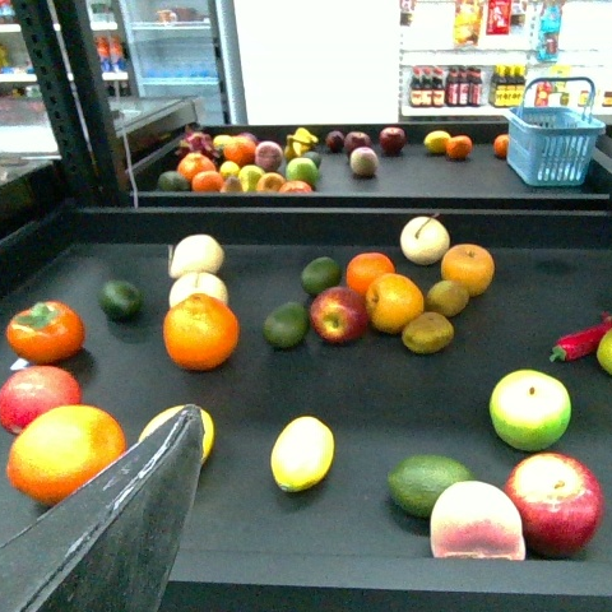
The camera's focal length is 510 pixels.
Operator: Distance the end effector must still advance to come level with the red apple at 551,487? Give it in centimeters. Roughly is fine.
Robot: 24cm
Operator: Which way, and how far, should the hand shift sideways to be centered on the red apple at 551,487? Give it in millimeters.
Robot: right: 159mm
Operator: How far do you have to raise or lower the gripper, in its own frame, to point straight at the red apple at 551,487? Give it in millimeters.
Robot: down: 291mm
